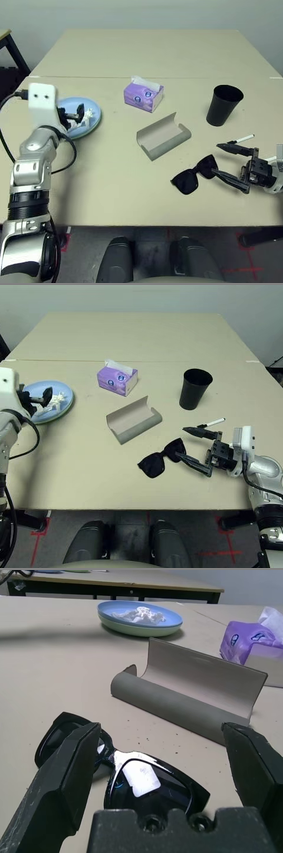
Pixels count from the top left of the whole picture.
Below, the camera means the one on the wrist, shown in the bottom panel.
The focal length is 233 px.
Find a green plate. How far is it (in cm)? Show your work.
Position in the image: (139, 629)
Edges: (102, 623), (174, 632)
Size in pixels = √((174 − 102)² + (632 − 623)²) = 73 px
Actual size ≈ 14.8 cm
Depth = focal length × actual size ÷ size in pixels = 233 × 14.8 ÷ 73 = 47.2 cm
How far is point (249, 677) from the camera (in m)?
0.27
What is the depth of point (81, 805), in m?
0.10
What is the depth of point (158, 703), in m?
0.25
